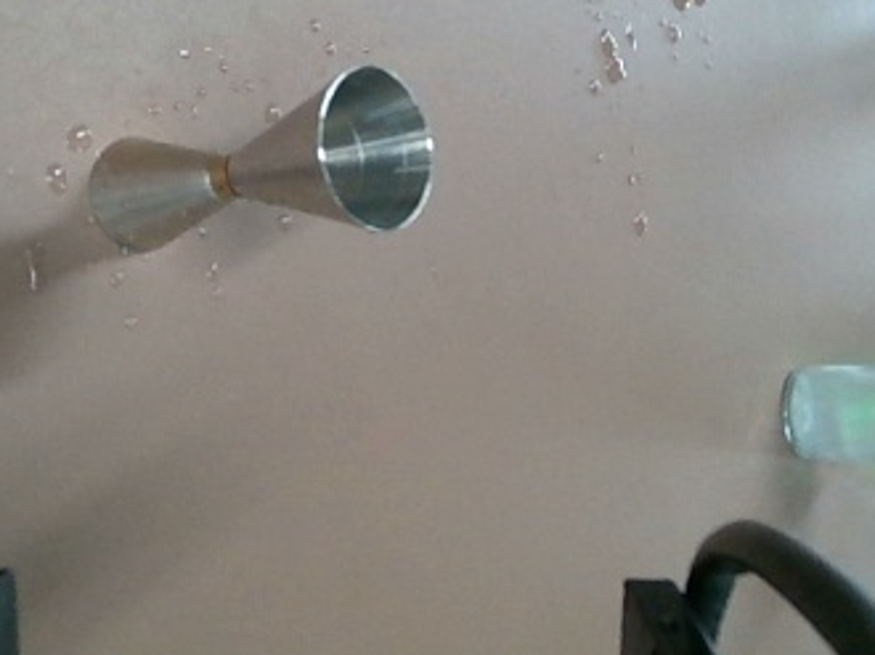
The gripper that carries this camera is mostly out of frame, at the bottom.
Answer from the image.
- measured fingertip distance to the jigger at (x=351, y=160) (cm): 17.1
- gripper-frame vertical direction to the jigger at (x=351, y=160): up
